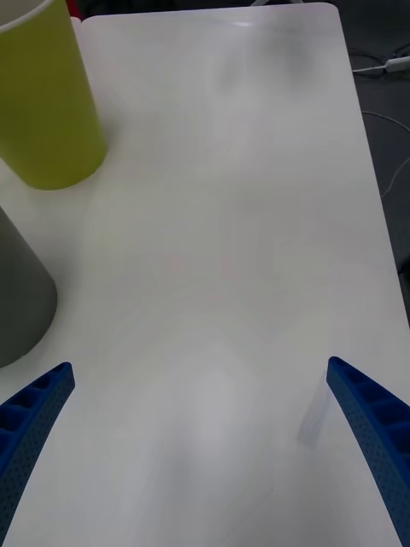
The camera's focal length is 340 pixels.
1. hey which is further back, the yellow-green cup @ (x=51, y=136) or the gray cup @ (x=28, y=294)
The yellow-green cup.
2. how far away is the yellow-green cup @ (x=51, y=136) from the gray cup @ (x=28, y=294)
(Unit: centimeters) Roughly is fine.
23 cm.
